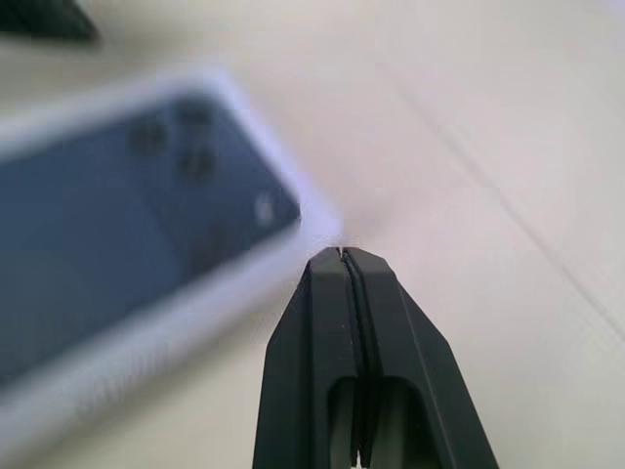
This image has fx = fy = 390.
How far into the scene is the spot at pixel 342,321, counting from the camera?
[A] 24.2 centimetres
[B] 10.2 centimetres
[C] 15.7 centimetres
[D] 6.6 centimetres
D
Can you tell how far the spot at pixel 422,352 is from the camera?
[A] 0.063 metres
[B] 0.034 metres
A
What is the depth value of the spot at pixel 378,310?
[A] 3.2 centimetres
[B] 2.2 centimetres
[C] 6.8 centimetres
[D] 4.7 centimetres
C
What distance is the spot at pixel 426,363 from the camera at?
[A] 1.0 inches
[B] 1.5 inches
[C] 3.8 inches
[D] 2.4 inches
D
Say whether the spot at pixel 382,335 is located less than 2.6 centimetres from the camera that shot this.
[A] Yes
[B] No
B
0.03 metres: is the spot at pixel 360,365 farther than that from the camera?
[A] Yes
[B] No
A
